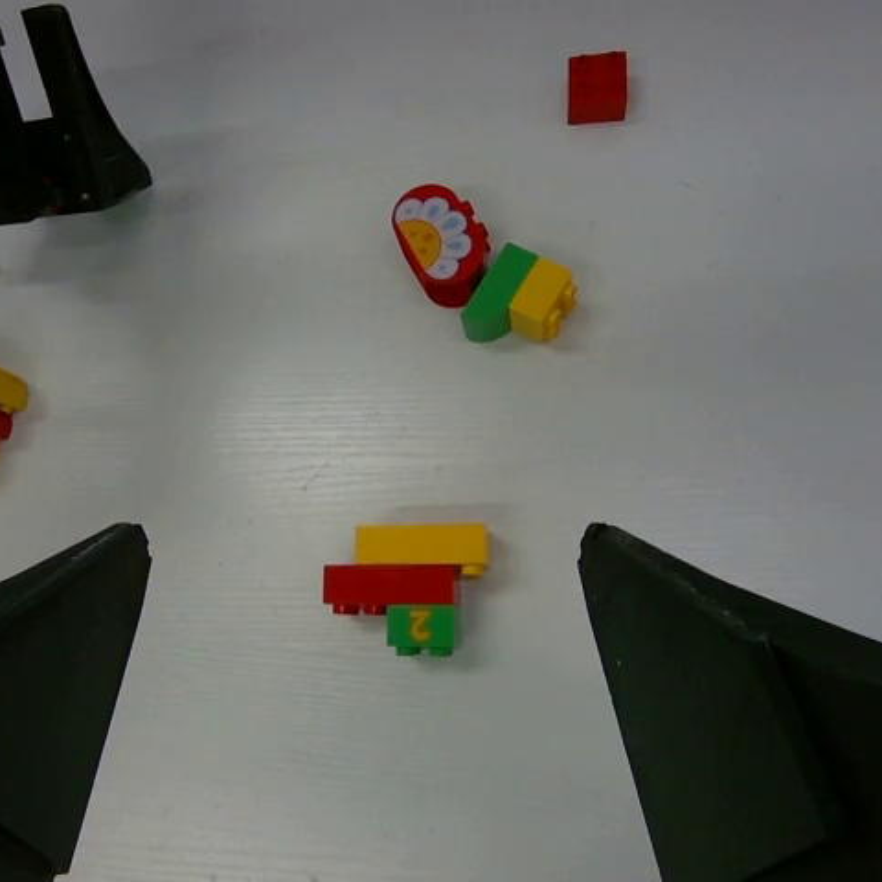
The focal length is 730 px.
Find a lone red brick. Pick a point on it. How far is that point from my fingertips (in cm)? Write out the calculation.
Where the fingertips would meet: at (359, 539), depth ≈ 14.9 cm
Lone red brick: at (598, 87), depth ≈ 39.9 cm
Forward = object depth - fingertip depth = 39.9 - 14.9 = 25.0 cm
Right of the fingertips ≈ 13.2 cm
Down from the fingertips ≈ -21.5 cm
Straight-line distance = sqrt(forward^2 + right^2 + down^2) = sqrt(25.0^2 + 13.2^2 + (-21.5)^2) = 35.5 cm
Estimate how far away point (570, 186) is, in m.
0.41
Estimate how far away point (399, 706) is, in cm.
35.9
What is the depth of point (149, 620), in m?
0.40
